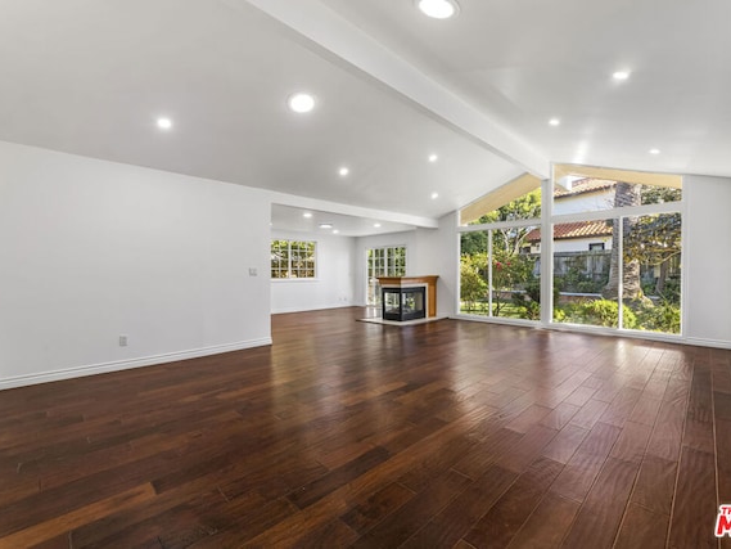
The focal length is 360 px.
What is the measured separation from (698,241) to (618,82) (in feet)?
12.3

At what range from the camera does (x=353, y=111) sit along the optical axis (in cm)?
374

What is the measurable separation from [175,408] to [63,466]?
2.83ft

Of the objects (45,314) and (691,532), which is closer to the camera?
(691,532)

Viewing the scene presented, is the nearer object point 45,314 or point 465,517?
point 465,517

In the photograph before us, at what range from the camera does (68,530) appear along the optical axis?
156 cm

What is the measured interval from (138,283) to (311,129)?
8.66 feet

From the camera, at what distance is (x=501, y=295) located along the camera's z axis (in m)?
7.43

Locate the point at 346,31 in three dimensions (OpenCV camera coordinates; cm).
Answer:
(-13, -169, 250)

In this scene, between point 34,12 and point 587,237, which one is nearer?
point 34,12

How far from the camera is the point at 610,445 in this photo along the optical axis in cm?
227

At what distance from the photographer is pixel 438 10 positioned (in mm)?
2212

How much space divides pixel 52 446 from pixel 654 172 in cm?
761

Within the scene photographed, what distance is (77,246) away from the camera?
3723mm

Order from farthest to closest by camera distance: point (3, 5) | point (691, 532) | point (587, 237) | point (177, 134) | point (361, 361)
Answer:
point (587, 237) > point (361, 361) > point (177, 134) > point (3, 5) > point (691, 532)

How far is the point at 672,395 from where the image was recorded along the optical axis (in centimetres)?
315

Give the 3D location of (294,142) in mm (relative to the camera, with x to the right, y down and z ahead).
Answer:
(-814, -1525, 4130)

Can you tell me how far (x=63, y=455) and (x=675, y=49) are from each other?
455 cm

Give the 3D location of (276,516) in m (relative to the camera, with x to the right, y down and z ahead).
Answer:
(-0.40, 1.10, 1.63)

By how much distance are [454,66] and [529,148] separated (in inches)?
112

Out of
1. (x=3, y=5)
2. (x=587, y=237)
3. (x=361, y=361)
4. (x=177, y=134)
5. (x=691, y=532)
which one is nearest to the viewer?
(x=691, y=532)

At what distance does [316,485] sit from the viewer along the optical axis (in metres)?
1.86

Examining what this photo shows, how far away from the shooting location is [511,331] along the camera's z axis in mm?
6413
